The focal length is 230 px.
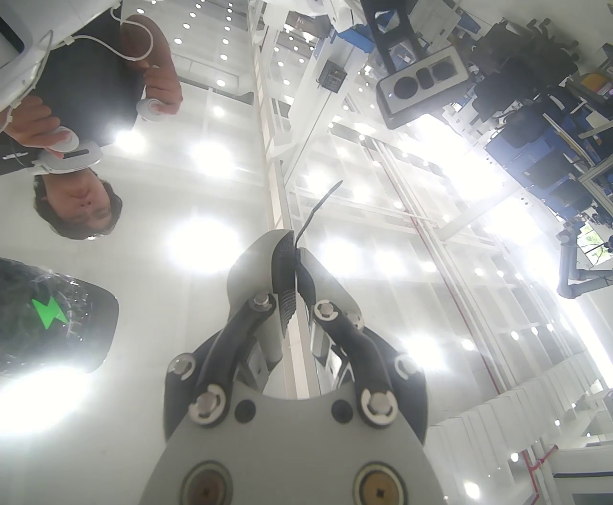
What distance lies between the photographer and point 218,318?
9.845ft

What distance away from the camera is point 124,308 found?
2497mm

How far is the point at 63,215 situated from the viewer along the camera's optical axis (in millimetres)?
656

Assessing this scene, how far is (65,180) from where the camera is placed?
60.3 centimetres

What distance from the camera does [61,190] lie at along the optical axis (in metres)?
0.61

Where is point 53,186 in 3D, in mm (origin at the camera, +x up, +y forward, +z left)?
(184, 596, 686)

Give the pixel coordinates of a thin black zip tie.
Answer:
(318, 207)

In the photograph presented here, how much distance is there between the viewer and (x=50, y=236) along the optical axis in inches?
102.57

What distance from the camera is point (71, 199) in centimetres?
63.4

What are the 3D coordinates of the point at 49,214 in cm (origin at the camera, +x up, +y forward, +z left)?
(11.6, 64.6, 75.5)

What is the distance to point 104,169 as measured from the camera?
129.24 inches
